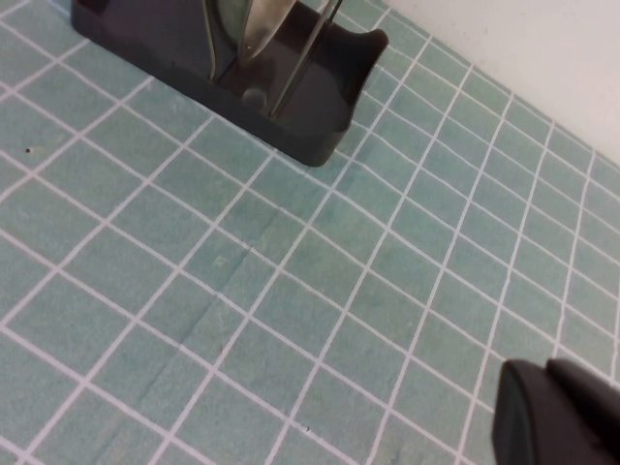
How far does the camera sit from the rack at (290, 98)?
roughly 17.4 inches
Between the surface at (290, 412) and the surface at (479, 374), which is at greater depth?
the surface at (479, 374)
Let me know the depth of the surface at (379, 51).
roughly 18.5 inches
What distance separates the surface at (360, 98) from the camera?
roughly 18.7 inches
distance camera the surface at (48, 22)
roughly 15.3 inches
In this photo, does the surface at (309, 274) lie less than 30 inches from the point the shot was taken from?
yes
